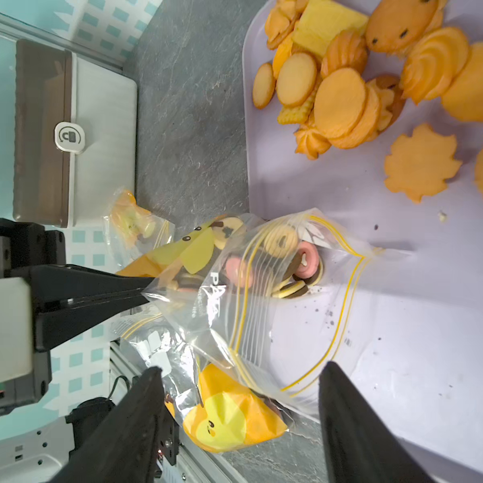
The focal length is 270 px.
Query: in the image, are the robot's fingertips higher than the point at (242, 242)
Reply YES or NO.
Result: NO
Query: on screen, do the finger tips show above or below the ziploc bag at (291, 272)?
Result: below
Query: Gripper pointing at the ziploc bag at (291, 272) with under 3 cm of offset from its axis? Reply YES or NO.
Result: NO
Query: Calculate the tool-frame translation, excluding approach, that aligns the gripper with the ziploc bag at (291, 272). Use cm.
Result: right: 4.1 cm, down: 3.3 cm
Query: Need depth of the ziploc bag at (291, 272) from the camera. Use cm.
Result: 21.4 cm
